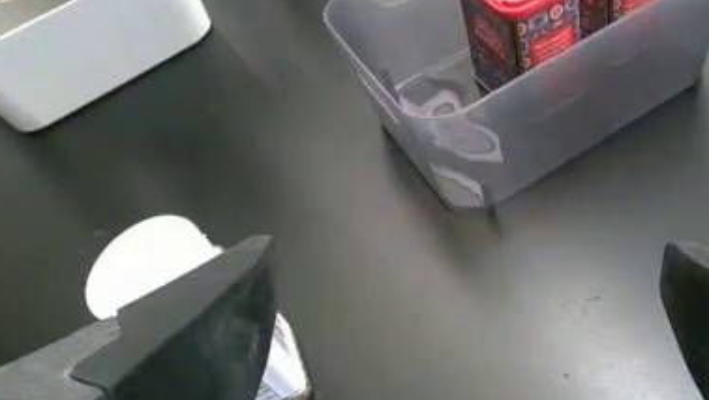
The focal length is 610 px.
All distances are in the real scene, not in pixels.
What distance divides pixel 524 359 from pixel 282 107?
25.5 cm

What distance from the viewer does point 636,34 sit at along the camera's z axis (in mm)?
275

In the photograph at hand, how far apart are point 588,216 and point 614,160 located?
4.1 cm

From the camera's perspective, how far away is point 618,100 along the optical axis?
1.006 ft

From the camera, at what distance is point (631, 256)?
0.28 m

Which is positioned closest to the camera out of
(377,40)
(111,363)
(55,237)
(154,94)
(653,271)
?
(111,363)

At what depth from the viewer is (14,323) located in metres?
0.40

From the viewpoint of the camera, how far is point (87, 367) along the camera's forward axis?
66 mm

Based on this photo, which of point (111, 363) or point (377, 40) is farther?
point (377, 40)

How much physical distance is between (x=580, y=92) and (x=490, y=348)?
13.1 centimetres

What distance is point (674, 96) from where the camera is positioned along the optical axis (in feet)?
1.09

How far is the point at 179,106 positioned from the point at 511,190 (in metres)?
0.28

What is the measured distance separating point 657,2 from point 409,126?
131mm

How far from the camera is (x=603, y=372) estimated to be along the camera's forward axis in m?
0.26

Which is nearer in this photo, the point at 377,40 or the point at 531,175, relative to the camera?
the point at 531,175

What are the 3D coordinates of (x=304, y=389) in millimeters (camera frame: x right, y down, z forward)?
(-22, 87, 290)

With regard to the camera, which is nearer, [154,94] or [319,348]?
[319,348]

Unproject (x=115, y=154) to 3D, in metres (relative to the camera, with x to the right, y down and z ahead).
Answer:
(-0.178, -0.035, 0.474)

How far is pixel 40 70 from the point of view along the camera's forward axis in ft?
1.60

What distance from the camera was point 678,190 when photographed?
0.30 m

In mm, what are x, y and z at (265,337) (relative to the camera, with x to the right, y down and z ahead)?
(-15, 23, 107)

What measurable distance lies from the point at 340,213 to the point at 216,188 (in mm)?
97

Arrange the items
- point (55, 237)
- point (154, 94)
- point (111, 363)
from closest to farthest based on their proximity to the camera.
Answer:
point (111, 363), point (55, 237), point (154, 94)
